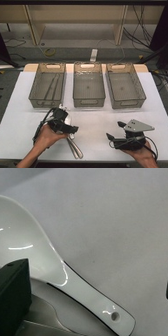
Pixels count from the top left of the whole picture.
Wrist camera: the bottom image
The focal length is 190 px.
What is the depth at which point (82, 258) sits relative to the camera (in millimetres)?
142

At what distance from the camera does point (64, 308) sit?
13.1 centimetres

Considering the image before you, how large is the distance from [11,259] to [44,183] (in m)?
0.07

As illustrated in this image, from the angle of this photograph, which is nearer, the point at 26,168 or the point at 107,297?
the point at 107,297

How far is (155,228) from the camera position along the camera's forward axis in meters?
0.16

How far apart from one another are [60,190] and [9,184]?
3.9cm

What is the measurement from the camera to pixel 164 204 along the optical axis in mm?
169

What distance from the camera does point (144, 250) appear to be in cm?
15.4

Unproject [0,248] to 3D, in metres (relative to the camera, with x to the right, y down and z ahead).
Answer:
(-0.056, -0.002, 0.126)

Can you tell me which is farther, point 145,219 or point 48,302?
point 145,219

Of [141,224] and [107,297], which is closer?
[107,297]

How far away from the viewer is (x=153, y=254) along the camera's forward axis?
0.15m

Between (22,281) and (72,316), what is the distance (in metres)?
0.06

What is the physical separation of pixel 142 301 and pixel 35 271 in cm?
8.3

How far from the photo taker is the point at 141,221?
6.32 inches

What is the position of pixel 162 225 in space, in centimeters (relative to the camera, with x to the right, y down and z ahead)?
(6.8, -2.2, 16.3)

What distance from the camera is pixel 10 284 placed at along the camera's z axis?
75 millimetres
